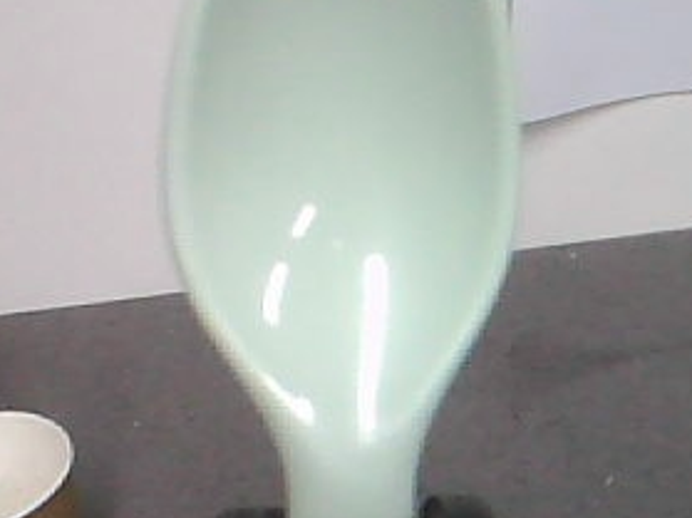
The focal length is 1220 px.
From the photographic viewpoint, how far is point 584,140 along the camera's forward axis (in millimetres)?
929

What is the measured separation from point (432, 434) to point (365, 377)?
663 millimetres

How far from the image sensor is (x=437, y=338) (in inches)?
5.39

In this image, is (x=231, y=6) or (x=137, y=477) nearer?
(x=231, y=6)

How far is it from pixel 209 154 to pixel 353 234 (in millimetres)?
19

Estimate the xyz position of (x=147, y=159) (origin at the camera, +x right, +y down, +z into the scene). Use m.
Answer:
(-0.147, -0.073, 0.911)

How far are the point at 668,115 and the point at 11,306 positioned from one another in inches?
20.77

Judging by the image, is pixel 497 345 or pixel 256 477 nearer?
pixel 256 477

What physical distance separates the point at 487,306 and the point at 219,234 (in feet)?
0.104

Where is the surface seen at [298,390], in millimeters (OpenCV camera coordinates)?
(-5, 14, 126)

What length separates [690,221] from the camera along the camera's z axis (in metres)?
0.974

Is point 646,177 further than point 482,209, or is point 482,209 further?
point 646,177

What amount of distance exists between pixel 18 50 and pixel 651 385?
49.0 centimetres

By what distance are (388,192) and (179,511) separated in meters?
0.631

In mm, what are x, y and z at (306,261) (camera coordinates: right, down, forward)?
(-5, 0, 142)

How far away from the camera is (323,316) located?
0.138 meters

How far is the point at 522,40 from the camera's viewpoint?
0.861 m

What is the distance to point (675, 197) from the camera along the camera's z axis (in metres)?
0.961

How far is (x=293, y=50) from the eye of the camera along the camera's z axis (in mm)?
145

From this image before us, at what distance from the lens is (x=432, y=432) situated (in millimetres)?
785

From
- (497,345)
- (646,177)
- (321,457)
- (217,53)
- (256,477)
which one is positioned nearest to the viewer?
(321,457)

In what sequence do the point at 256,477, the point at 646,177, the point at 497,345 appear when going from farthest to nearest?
the point at 646,177 → the point at 497,345 → the point at 256,477

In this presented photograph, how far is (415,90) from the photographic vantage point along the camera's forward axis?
148 millimetres
